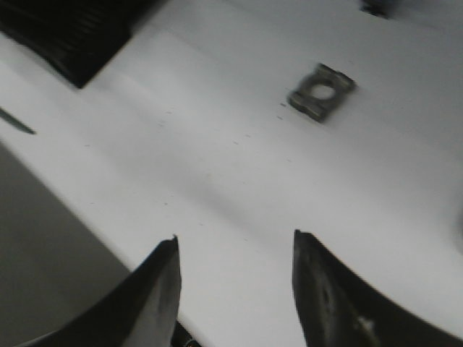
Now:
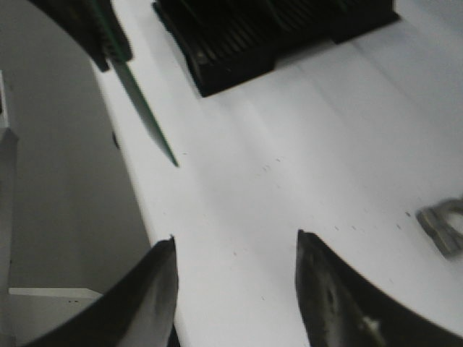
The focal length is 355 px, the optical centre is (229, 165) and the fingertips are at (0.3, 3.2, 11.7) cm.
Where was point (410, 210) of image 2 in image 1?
[283, 100]
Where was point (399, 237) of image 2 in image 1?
[283, 125]
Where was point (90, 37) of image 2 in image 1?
out of view
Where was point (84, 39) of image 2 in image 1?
out of view
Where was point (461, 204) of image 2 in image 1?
[318, 76]
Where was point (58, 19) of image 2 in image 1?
out of view
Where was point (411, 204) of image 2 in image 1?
[282, 95]
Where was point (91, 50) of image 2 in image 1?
out of view
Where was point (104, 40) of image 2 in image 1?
out of view
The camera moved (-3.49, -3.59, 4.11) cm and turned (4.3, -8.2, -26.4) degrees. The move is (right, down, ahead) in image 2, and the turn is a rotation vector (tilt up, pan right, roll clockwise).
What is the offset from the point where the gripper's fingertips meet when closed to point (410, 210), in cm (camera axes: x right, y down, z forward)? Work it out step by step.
Match in image 1: (283, 100)
Lens distortion: small
Corrected for the turn = (283, 100) rotated by (-4.3, 8.2, 26.4) degrees = (352, 168)
Parallax in x = 352 - 410 = -58 px
Pixels from centre = 352 - 229 = 123 px
Depth = (focal length * move right - pixels from centre * move ahead) / parallax = (355 * (-3.49) - 123 * 4.11) / (-58) = (-1238.95 - 505.53) / (-58) = -1744.48 / (-58) = 30.1 cm
Right of the camera: about 15.1 cm
Down from the camera: about 3.8 cm
From the fingertips = (right, down, depth) - fingertips = (15.1, 3.8, 30.1) - (0.3, 3.2, 11.7) = (14.8, 0.6, 18.4) cm
Between the fingers? no
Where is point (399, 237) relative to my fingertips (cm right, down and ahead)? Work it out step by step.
Match in image 1: (283, 125)
Lens distortion: small
Corrected for the turn = (283, 125) rotated by (-4.3, 8.2, 26.4) degrees = (341, 191)
Parallax in x = 341 - 399 = -58 px
Pixels from centre = 341 - 229 = 112 px
Depth = (focal length * move right - pixels from centre * move ahead) / parallax = (355 * (-3.49) - 112 * 4.11) / (-58) = (-1238.95 - 460.32) / (-58) = -1699.27 / (-58) = 29.3 cm
Right of the camera = (x - centre x) * depth / focal length = (399 - 229) * 29.3 / 355 = 14.0 cm
Down from the camera = (y - centre y) * depth / focal length = (237 - 165) * 29.3 / 355 = 5.9 cm
From the fingertips = (right, down, depth) - fingertips = (14.0, 5.9, 29.3) - (0.3, 3.2, 11.7) = (13.7, 2.7, 17.6) cm
Between the fingers? no
